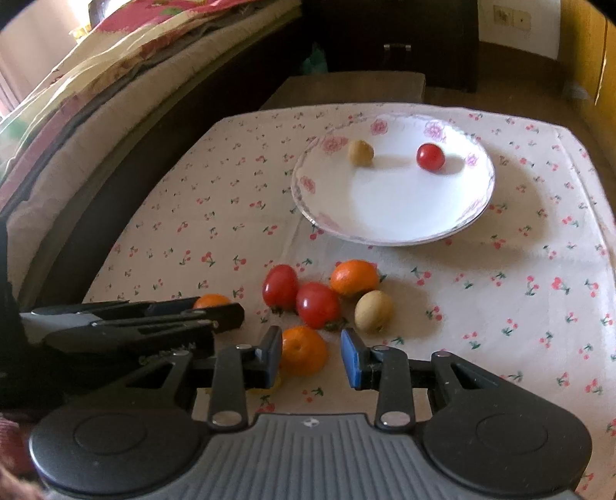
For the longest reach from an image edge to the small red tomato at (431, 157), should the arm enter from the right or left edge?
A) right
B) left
B
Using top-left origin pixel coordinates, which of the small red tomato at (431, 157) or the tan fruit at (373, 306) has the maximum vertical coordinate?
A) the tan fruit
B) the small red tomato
A
